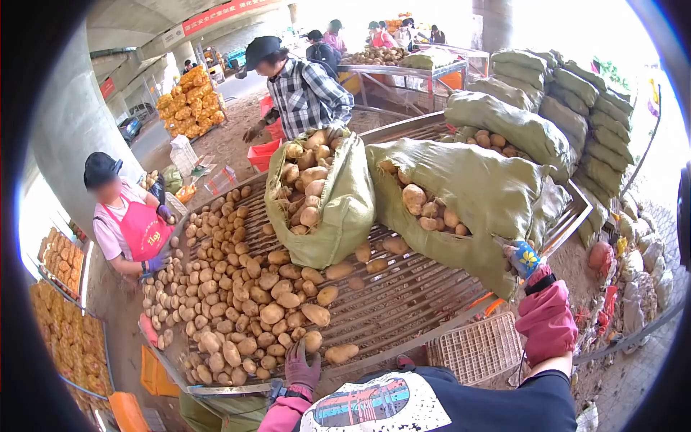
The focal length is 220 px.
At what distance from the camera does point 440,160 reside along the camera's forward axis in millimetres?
686

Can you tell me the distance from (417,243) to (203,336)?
31.50 inches

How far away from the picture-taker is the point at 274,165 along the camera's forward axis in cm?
85.6

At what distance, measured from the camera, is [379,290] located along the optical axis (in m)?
0.702

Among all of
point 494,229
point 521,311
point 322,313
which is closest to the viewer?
point 521,311

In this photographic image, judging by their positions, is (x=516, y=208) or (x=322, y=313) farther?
(x=322, y=313)

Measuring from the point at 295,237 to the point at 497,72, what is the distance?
10.451ft

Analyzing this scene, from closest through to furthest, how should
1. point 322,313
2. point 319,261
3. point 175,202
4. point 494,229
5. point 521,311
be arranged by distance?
point 521,311
point 494,229
point 322,313
point 319,261
point 175,202

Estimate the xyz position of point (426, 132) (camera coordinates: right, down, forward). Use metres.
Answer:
(0.406, -0.497, 1.209)

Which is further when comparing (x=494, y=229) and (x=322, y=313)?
(x=322, y=313)

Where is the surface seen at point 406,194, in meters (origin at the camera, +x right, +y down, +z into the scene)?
(0.143, -0.063, 0.647)

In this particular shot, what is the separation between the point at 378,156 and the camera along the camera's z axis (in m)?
0.824

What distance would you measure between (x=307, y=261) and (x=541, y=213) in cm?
88.7

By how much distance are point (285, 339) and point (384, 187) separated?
1.980ft

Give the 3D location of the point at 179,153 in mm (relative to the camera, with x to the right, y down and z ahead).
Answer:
(-2943, -1033, 2638)

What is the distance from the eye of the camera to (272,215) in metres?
0.728

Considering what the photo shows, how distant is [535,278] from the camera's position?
32.8cm

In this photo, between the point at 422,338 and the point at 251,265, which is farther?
the point at 251,265

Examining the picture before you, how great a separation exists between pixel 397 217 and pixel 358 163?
0.751 ft

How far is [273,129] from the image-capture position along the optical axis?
2906mm

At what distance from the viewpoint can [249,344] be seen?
570 mm

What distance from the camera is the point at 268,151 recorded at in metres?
1.820

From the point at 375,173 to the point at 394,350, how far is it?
589 millimetres
